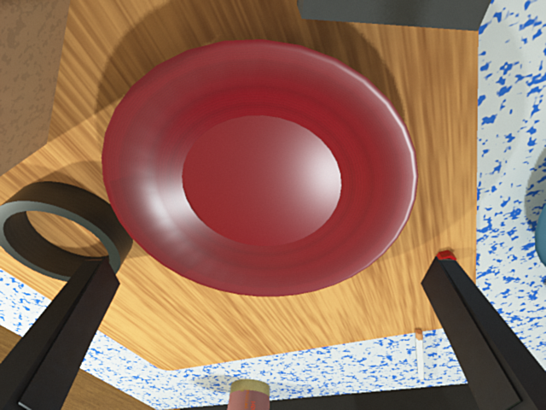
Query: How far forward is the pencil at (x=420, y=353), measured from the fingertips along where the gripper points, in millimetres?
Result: 95 mm from the fingertips.
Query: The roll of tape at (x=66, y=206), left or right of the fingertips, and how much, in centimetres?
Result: Just about 14.2 cm to the left.
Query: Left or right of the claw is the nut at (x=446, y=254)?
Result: Easy: right.
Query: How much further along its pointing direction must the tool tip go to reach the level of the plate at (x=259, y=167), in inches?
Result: Approximately 4.1 in.
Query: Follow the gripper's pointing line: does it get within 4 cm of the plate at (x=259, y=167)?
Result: Yes
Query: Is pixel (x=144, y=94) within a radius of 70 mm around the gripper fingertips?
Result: No
